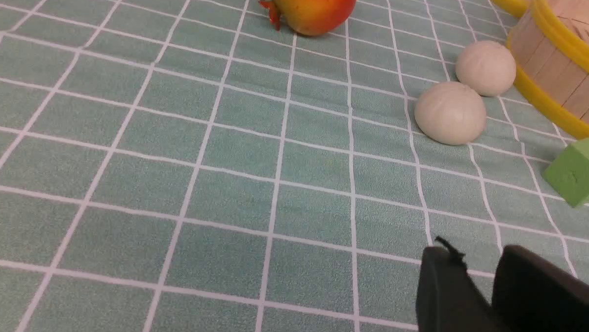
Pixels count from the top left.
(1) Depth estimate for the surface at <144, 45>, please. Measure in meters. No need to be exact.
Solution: Roughly 0.31m from the viewpoint.
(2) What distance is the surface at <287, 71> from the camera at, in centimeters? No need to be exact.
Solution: 33cm or so.
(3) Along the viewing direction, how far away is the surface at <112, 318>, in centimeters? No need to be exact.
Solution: Maybe 19cm.
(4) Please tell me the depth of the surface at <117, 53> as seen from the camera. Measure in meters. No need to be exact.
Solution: It's roughly 0.30m from the lens.
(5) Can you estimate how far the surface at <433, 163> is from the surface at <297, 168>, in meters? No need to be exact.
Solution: 0.10m or so.
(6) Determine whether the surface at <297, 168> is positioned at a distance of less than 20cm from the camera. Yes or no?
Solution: no
